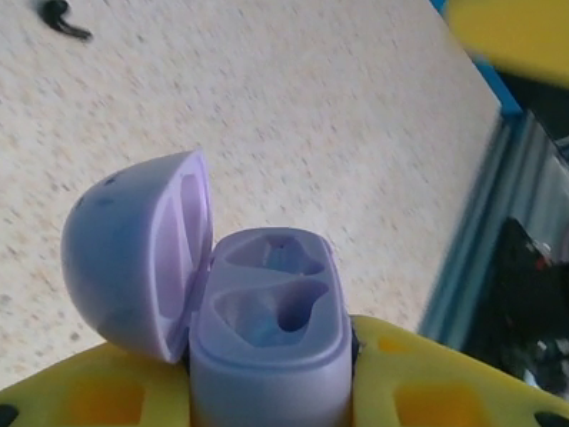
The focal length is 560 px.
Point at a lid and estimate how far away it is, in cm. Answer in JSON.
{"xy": [137, 234], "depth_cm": 6.5}
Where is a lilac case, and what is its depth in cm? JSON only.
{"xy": [255, 306], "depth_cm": 7.3}
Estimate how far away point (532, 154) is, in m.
0.675
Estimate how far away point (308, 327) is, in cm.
6.9
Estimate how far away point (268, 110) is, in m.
0.403
